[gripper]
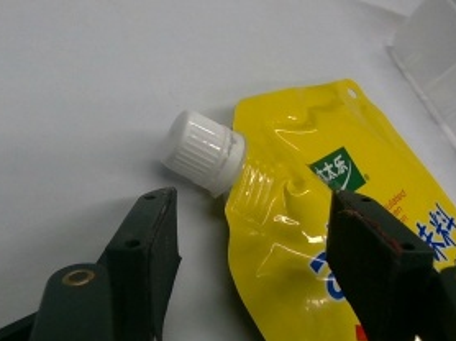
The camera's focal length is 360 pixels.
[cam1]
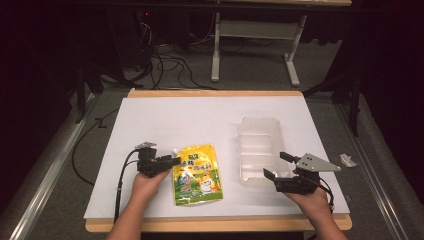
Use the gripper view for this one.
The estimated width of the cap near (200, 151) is 2.7 cm.
